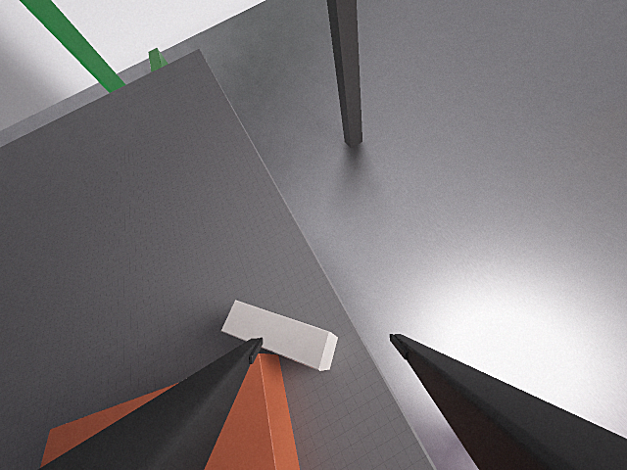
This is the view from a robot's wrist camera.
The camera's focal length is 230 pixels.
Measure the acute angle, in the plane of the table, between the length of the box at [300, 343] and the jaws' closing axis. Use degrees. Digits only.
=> 20
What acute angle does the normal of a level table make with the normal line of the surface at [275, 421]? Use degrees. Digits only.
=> 90
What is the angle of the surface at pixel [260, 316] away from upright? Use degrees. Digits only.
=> 90
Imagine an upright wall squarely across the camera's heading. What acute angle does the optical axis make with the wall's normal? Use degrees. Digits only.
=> 58
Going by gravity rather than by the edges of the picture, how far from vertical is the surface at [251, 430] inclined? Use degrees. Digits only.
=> 90
